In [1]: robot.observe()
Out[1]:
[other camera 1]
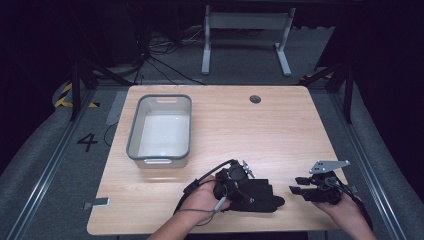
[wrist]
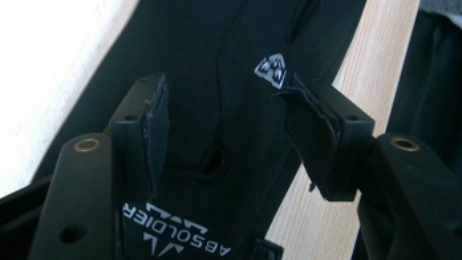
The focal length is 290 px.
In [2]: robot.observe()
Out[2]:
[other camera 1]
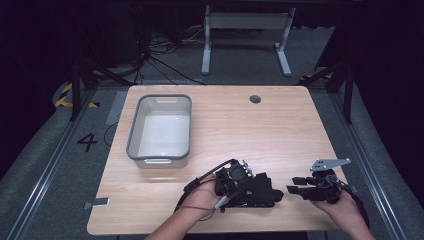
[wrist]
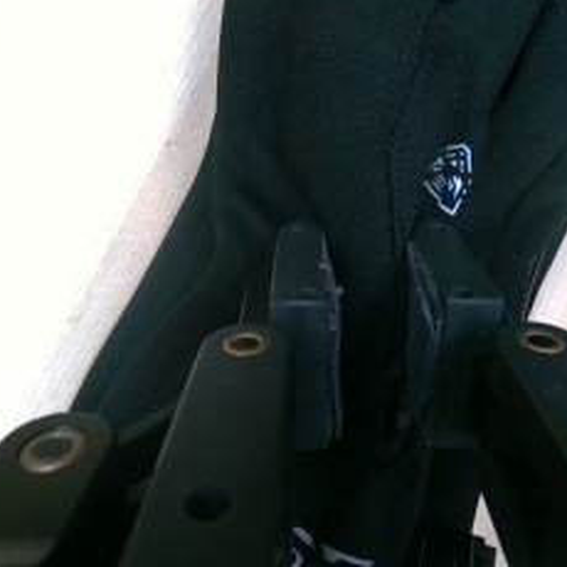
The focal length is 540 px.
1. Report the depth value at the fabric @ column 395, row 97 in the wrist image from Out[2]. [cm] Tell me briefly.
About 9.2 cm.
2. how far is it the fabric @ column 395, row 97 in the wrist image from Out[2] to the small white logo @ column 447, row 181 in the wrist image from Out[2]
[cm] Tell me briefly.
About 2.0 cm.
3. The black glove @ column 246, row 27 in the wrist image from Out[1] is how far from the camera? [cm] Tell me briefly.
It's about 14.6 cm away.
